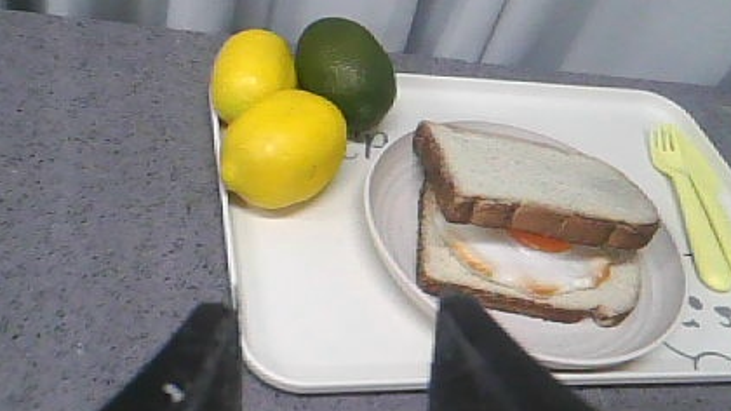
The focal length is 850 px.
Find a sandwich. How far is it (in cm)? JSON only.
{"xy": [535, 229], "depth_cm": 47.3}
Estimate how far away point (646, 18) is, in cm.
72.8
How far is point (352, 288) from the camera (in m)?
0.479
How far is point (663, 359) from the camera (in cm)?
48.5
